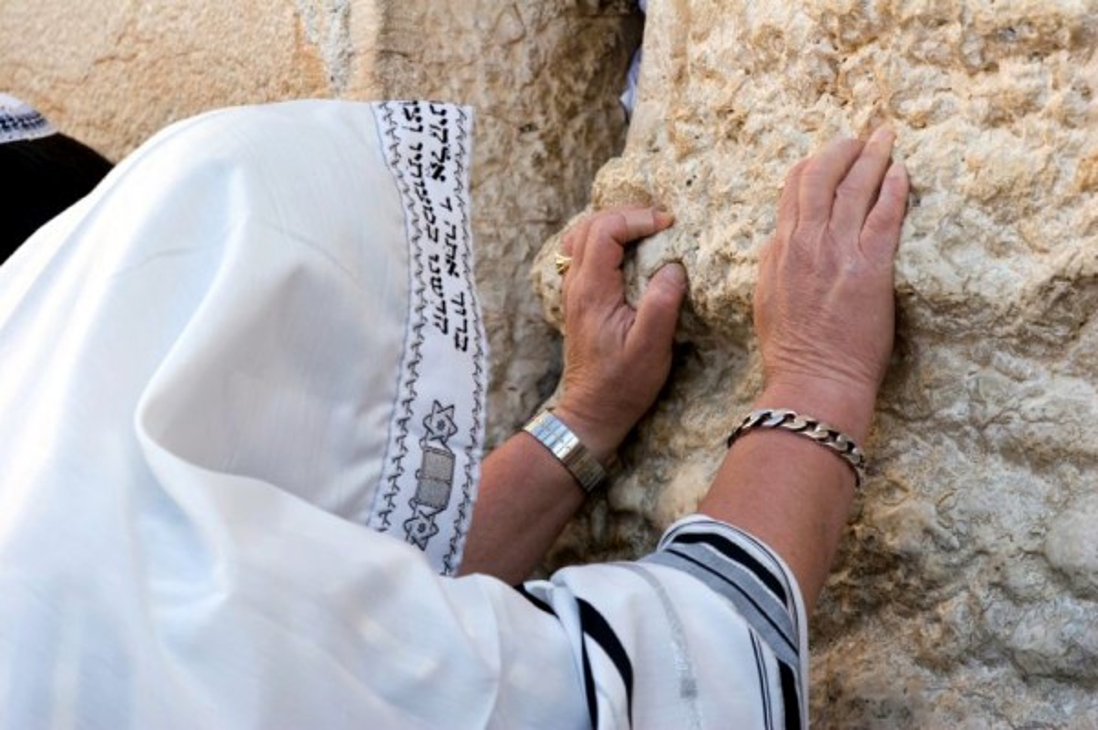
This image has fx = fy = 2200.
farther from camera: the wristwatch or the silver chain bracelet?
The wristwatch

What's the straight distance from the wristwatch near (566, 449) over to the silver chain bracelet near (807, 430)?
~0.25 m

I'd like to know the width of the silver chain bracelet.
~0.01 m

